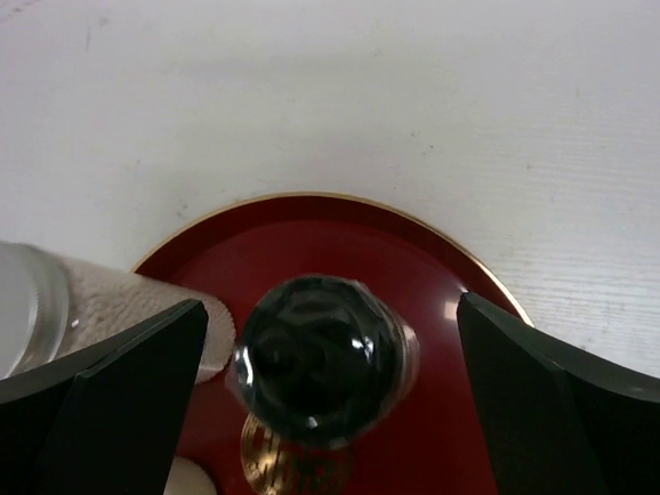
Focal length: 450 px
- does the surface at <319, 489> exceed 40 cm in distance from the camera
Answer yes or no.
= No.
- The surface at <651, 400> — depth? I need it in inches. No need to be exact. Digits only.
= 2
